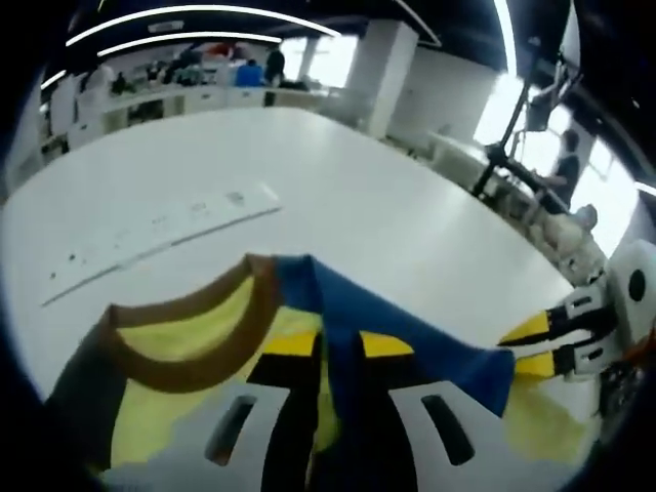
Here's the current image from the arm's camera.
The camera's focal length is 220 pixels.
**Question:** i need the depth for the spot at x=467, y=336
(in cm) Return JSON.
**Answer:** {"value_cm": 15}

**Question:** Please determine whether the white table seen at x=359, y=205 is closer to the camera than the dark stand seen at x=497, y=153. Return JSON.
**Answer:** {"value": true}

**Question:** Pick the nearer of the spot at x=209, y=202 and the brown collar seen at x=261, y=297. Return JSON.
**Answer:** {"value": "brown collar seen at x=261, y=297"}

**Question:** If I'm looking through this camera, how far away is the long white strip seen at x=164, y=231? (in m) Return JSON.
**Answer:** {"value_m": 0.15}

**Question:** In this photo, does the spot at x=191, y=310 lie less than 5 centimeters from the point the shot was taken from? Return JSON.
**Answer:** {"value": false}

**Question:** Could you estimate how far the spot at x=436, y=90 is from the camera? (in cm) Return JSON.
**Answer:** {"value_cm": 336}

